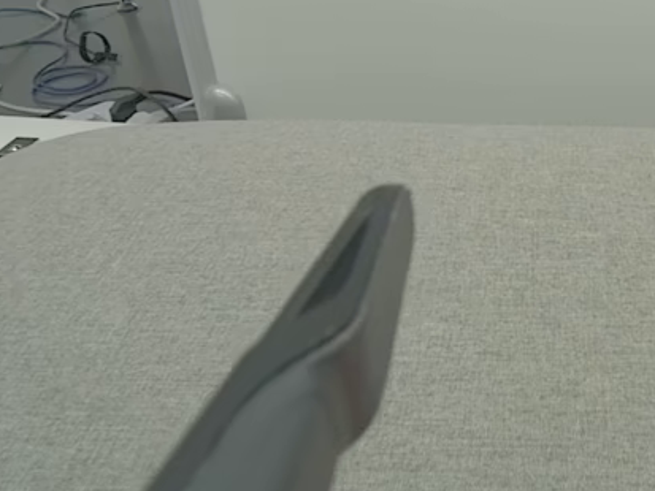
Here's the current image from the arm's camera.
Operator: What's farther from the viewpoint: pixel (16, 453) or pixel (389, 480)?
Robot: Pixel (16, 453)
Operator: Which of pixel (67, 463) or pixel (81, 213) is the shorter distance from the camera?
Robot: Pixel (67, 463)
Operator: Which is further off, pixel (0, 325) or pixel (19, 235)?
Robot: Pixel (19, 235)
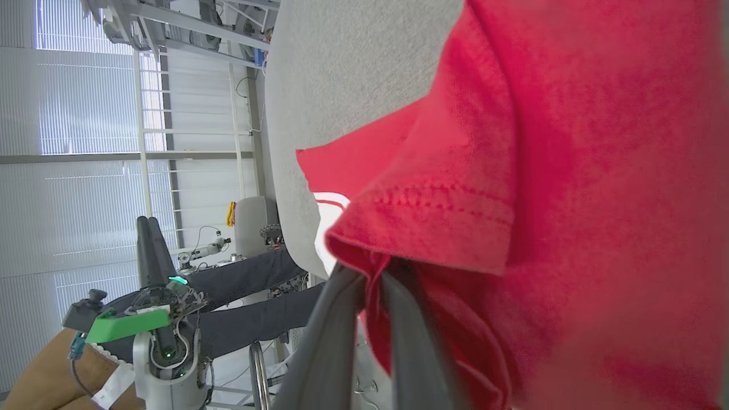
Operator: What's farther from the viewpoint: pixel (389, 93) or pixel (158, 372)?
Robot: Pixel (158, 372)
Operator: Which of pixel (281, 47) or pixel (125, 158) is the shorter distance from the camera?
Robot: Pixel (281, 47)
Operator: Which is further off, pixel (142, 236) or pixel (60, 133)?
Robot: Pixel (60, 133)
